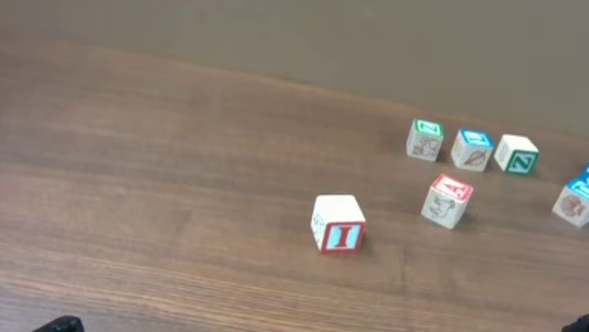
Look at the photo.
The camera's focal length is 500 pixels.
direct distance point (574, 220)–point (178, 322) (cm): 36
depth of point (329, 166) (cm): 46
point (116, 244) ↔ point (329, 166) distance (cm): 20
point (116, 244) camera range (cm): 34
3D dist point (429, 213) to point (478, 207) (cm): 6
